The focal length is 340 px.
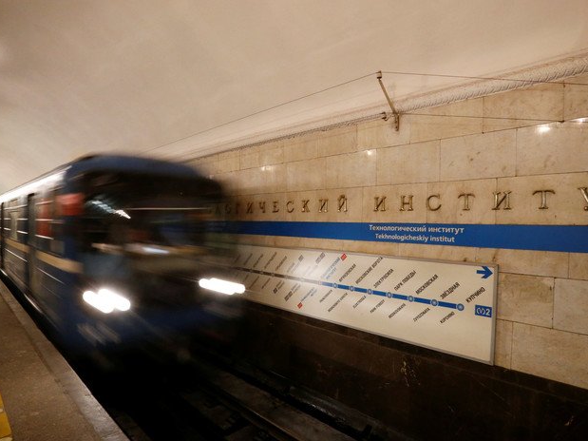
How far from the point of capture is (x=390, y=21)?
381 centimetres

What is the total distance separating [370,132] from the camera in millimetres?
4690

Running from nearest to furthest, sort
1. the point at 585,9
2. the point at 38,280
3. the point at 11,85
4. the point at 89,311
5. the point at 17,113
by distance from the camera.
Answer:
the point at 585,9, the point at 89,311, the point at 38,280, the point at 11,85, the point at 17,113

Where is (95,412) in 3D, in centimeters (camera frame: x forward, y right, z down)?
(285, -173, 167)

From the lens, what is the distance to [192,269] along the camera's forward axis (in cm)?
420

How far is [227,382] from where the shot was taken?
520 centimetres

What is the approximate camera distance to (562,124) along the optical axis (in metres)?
3.32

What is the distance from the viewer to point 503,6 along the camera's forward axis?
3.30m

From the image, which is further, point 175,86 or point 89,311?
point 175,86

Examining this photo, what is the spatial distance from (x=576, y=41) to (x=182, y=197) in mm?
4269

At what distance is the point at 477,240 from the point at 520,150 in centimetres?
98

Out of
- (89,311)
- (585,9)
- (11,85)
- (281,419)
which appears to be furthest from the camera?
(11,85)

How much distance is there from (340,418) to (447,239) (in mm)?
2702

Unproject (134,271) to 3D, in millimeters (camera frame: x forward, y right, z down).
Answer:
(3707, -1798, 571)

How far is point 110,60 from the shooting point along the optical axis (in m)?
5.71

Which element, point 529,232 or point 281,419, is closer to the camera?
point 529,232

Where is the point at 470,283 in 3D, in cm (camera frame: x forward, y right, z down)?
(376, 187, 67)

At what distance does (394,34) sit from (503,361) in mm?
3676

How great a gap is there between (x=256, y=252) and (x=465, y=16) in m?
4.51

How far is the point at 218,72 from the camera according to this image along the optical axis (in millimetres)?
5359

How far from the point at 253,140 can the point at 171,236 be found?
9.53 feet

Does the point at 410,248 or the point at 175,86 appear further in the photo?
the point at 175,86

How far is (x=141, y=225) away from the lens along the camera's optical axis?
3.75m
